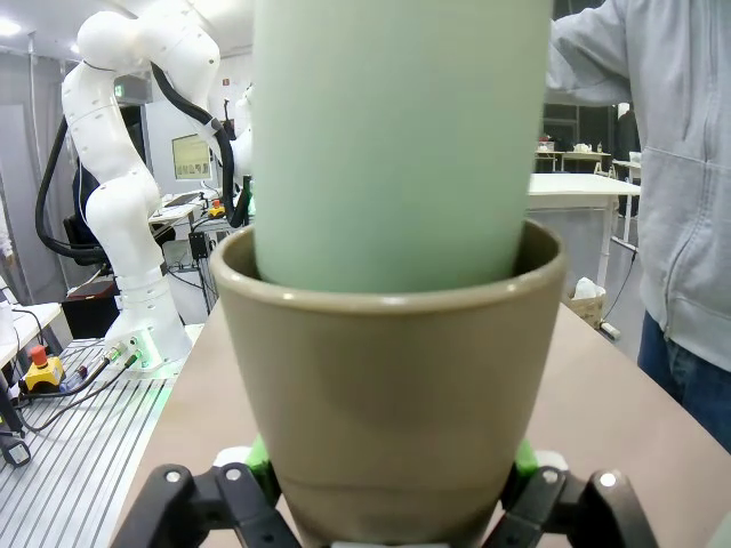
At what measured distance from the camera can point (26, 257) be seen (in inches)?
103.88

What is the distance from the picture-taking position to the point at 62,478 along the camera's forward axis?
0.539 meters

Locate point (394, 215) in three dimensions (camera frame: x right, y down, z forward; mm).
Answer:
(7, -12, 70)

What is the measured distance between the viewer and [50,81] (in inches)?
109.91

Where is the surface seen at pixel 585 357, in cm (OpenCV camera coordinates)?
(25.4, 7.9, 40.8)

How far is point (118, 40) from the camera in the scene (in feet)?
1.855

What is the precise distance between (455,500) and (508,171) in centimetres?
7.3

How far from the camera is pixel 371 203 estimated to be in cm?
7.0

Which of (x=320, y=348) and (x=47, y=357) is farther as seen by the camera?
(x=47, y=357)

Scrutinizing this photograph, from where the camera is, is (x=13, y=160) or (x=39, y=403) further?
(x=13, y=160)

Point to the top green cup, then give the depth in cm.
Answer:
[399,137], 6.4 cm

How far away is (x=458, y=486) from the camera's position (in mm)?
84

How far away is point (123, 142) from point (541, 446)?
0.827 meters

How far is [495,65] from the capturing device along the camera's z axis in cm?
6.0

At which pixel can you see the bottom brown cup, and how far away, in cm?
[390,388], 6.8 cm

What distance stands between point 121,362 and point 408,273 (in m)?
0.911

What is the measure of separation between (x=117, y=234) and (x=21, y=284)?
2879 mm

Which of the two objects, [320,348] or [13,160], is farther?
[13,160]

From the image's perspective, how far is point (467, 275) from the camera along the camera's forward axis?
77 millimetres
